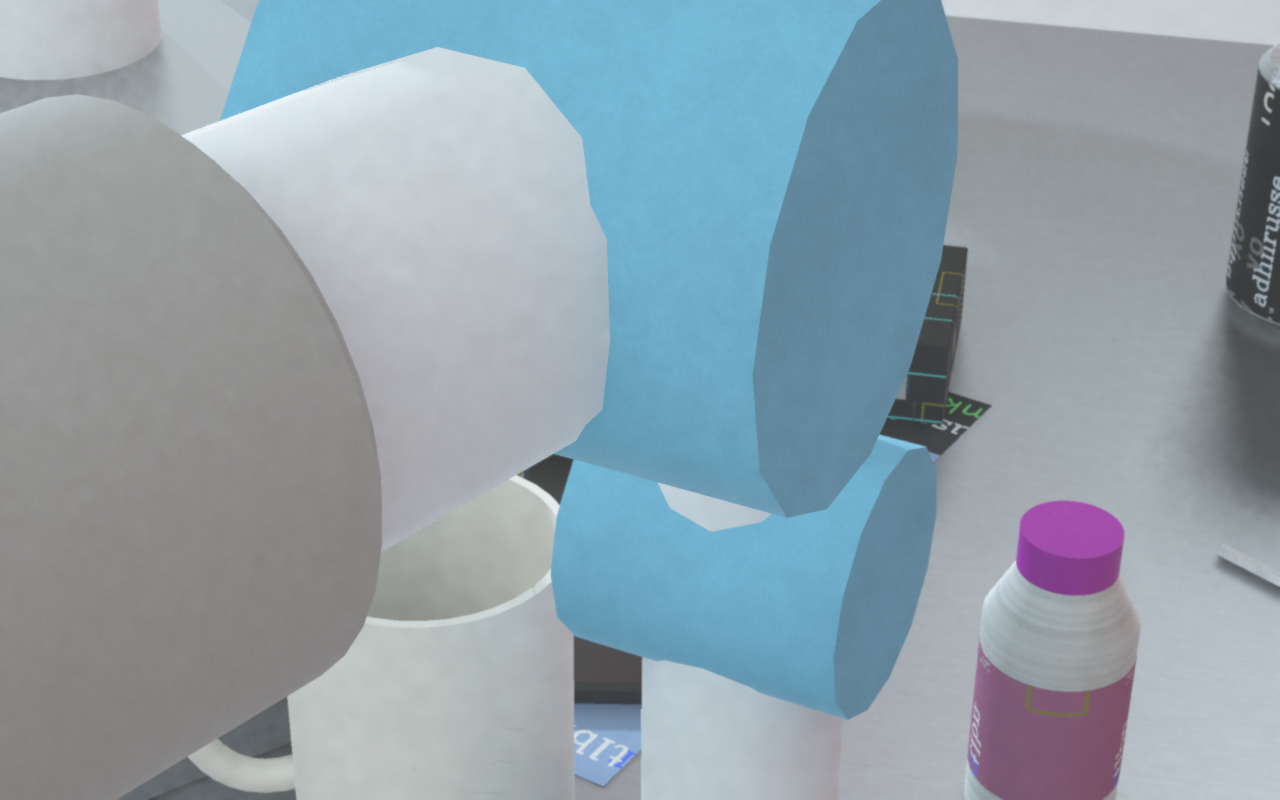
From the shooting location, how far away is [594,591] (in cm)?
55.5

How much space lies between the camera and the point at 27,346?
0.680ft

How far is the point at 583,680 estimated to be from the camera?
76.7 cm

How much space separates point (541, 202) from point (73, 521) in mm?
75

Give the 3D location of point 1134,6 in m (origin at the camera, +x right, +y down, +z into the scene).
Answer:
(0.678, -0.540, 3.215)

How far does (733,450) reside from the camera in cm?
27.1

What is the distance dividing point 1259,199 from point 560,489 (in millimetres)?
328

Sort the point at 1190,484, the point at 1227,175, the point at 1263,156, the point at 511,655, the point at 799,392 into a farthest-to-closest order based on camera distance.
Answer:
the point at 1227,175
the point at 1263,156
the point at 1190,484
the point at 511,655
the point at 799,392

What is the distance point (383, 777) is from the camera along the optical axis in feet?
2.14

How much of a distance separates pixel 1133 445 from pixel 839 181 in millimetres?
662

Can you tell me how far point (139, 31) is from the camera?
687mm

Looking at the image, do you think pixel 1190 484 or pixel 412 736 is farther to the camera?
pixel 1190 484

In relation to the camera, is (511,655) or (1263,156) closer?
(511,655)

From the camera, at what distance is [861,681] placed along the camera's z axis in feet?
1.83

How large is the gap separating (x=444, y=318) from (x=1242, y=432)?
720 mm

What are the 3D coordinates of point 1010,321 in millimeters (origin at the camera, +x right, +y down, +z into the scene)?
(157, -33, 996)

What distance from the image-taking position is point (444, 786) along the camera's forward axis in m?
0.65

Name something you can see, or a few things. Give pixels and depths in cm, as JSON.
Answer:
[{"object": "mug", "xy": [440, 677], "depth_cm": 63.3}]
